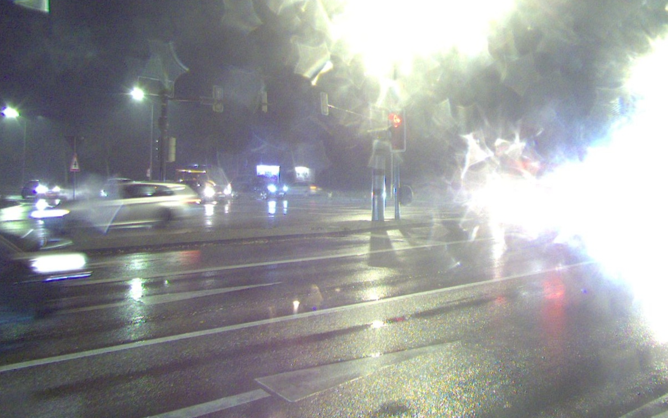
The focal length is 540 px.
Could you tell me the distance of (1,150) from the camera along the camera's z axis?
36037 mm

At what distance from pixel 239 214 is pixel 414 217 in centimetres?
699

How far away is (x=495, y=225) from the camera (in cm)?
1153

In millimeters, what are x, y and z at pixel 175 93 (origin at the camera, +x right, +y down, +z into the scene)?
(-7817, -5485, 26823)

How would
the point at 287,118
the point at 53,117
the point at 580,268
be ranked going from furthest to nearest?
1. the point at 53,117
2. the point at 287,118
3. the point at 580,268

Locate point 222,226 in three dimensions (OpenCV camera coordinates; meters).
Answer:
(-3.00, 0.43, 14.83)

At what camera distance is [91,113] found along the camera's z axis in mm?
71084

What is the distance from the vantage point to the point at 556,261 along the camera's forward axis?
9158 millimetres

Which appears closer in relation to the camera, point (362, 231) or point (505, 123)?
point (362, 231)

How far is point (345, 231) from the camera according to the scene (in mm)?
14593

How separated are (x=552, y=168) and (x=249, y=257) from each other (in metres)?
6.30

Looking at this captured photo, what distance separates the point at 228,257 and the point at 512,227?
5.82m

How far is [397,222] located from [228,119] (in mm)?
49085

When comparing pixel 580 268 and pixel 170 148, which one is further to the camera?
pixel 170 148

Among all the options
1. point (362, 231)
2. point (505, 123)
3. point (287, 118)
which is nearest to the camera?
point (362, 231)

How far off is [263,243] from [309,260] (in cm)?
301

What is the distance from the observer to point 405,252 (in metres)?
9.82

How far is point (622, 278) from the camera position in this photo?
765 cm

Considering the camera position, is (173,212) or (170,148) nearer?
(173,212)

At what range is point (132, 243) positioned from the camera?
1140 centimetres

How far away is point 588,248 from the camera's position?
33.7ft

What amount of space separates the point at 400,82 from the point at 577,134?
31.6 meters

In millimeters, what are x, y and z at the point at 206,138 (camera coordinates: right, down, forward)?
(-13654, -7361, 58693)
